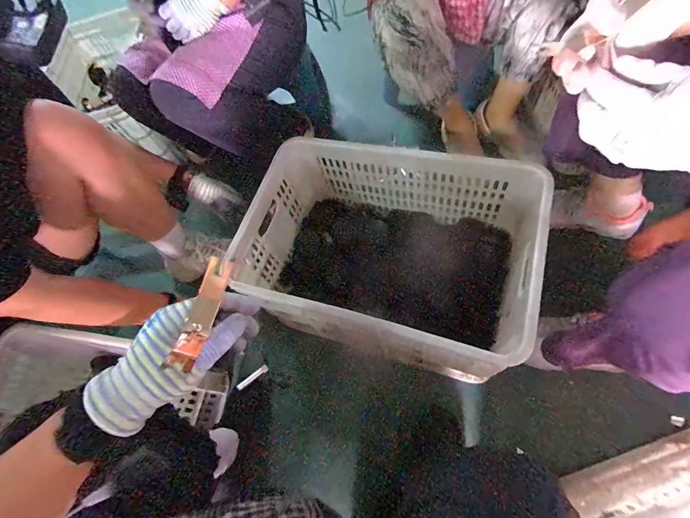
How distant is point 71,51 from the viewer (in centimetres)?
113.1

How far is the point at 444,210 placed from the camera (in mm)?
791

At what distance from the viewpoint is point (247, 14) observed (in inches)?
30.19

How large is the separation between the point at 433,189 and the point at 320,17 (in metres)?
0.701

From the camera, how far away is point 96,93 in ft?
3.993

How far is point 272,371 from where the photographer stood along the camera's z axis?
0.809 m

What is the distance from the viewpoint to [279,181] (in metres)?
0.743

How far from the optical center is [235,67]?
0.799m

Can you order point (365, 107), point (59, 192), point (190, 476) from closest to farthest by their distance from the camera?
1. point (190, 476)
2. point (59, 192)
3. point (365, 107)

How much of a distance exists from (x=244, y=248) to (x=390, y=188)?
13.75 inches

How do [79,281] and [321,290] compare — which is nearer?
[79,281]

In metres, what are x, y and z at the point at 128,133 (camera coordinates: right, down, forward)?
(-0.620, -0.359, 0.975)

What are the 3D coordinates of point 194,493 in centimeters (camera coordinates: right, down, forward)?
(-16.9, 26.4, 38.4)

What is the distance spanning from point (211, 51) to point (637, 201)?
1009 mm

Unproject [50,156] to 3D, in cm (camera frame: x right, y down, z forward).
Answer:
(-48.1, -16.7, 55.6)

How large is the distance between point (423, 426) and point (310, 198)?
1.843 ft

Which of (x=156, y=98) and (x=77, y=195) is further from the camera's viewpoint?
(x=156, y=98)

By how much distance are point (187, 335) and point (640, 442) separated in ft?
2.702

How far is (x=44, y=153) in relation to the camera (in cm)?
54.6

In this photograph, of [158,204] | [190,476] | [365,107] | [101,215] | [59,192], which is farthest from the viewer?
[365,107]

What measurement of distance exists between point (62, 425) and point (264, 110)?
2.743 feet

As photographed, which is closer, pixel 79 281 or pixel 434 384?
pixel 79 281

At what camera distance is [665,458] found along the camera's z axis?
22.10 inches
